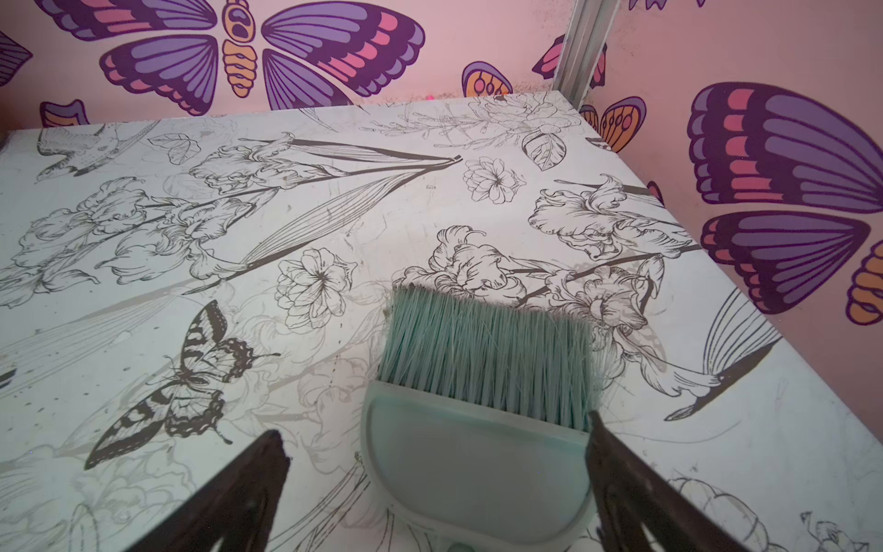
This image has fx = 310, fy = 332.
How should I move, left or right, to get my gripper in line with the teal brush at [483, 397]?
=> I'd say right.
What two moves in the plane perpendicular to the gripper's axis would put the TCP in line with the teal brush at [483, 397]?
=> You'd move 2.5 cm right and 4.2 cm down.
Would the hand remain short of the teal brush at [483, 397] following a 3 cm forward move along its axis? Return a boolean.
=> true
